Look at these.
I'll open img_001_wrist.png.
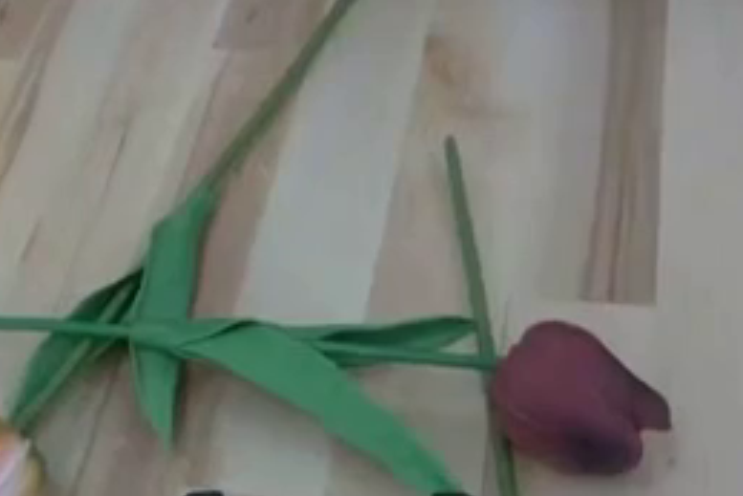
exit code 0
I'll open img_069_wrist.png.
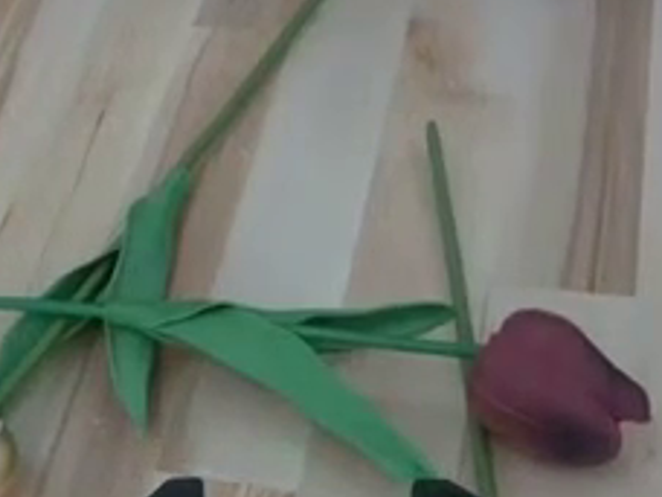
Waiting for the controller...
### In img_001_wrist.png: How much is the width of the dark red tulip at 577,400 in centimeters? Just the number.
4.5

